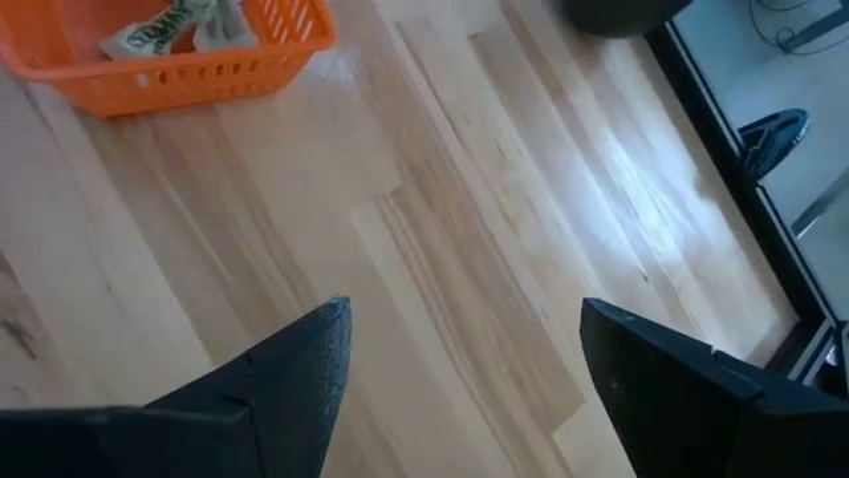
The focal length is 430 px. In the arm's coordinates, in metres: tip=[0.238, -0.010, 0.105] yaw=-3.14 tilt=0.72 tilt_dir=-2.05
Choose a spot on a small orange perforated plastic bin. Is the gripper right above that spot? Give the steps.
Small orange perforated plastic bin: at (122, 92)
Where the gripper would land: (360, 333)
Gap right in the image ≈ -0.108 m
Gap up in the image ≈ 0.089 m
Image right, in the arm's axes = (cos(yaw), sin(yaw)) = (cos(-3.14), sin(-3.14)) = (-1.000, -0.002)
Image up, in the arm's axes = (-sin(yaw), cos(yaw)) = (0.002, -1.000)
Move = gap right · image right + gap up · image up = -0.108 · (-1.000, -0.002) + 0.089 · (0.002, -1.000) = (0.108, -0.089) m
Target = tip + move = (0.238, -0.010) + (0.108, -0.089) = (0.346, -0.099) m
Length of the move = √(0.108² + (-0.089)²) = 0.140 m
Lined up (within 0.02 m)? 0.140 ≥ 0.02, so no
